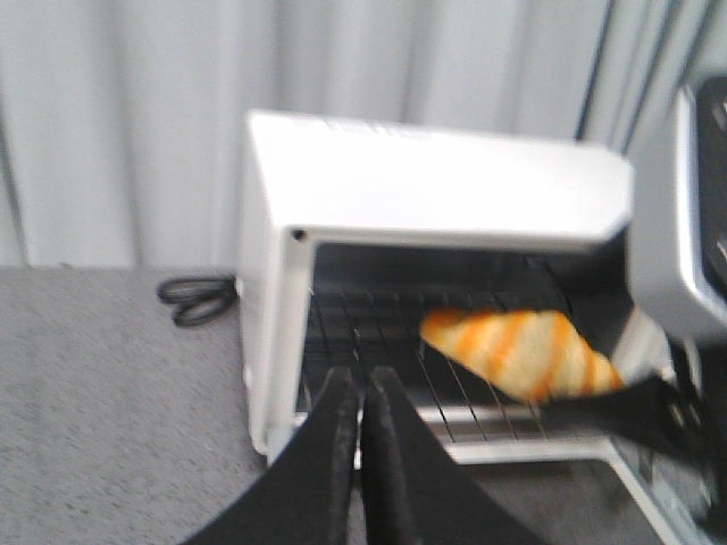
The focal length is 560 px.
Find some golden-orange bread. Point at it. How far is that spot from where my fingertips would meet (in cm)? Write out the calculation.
Where the fingertips would meet: pixel (362, 409), depth ≈ 11.6 cm
Golden-orange bread: pixel (531, 352), depth ≈ 37.7 cm
Ahead = object depth - fingertip depth = 37.7 - 11.6 = 26.1 cm
Right of the fingertips ≈ 11.2 cm
Down from the fingertips ≈ 3.6 cm
Straight-line distance = sqrt(ahead^2 + right^2 + down^2) = sqrt(26.1^2 + 11.2^2 + 3.6^2) = 28.6 cm
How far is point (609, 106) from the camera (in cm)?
68.4
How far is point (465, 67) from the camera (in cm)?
61.7
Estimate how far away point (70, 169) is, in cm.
55.0
